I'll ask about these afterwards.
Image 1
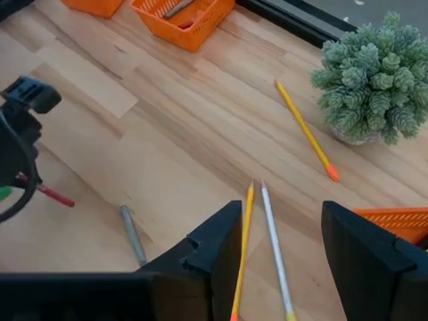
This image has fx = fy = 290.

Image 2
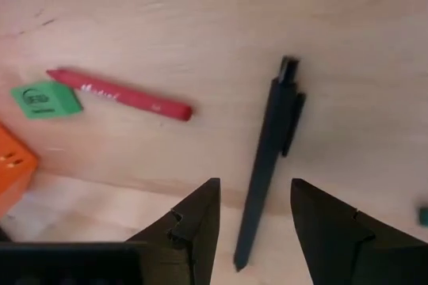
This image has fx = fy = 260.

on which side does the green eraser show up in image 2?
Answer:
Left
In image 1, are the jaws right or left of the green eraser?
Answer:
Right
